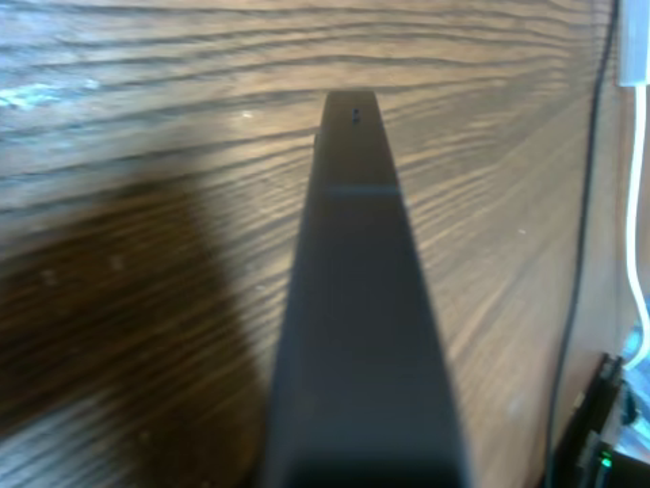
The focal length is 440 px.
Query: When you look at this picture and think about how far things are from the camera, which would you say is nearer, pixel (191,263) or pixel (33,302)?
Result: The nearer to the camera, of pixel (191,263) and pixel (33,302), is pixel (33,302).
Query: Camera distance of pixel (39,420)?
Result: The distance between the lens and pixel (39,420) is 3.7 inches.
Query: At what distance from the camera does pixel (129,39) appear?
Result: The z-distance from the camera to pixel (129,39) is 3.8 inches.
